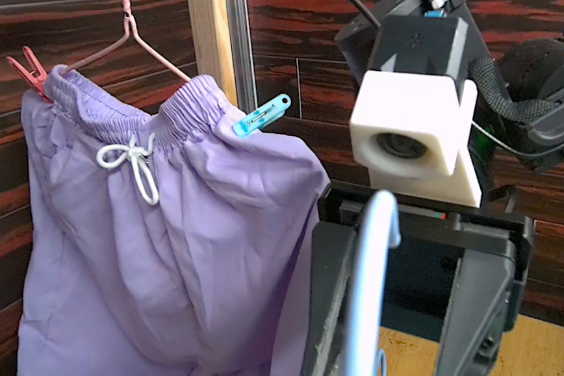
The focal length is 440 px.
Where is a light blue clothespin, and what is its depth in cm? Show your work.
Position in the image: (268, 113)
Edge pixels: (235, 133), (290, 100)
Span in pixels = sqrt((290 - 235)**2 + (133 - 100)**2) = 64 px
Actual span ~ 5.7 cm
Depth = focal length * actual span / span in pixels = 440 * 5.7 / 64 = 39.2 cm
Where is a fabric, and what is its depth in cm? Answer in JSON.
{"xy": [169, 291], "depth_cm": 44.4}
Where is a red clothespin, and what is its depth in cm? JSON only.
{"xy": [34, 80], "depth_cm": 45.7}
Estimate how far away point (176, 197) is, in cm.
39.9
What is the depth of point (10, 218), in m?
0.545
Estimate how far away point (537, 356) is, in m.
0.654
